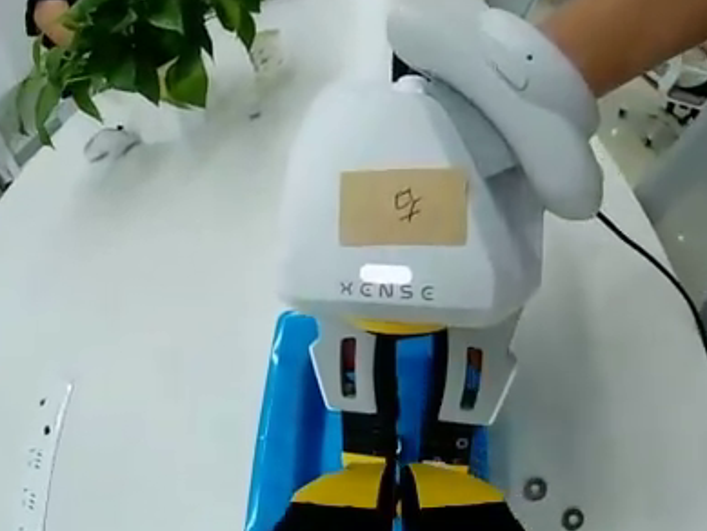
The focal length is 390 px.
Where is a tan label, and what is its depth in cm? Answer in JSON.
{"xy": [400, 206], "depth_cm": 7.5}
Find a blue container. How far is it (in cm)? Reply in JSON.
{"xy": [300, 433], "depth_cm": 23.1}
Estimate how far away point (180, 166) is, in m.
0.44
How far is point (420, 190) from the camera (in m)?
0.07
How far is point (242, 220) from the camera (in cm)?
36.4
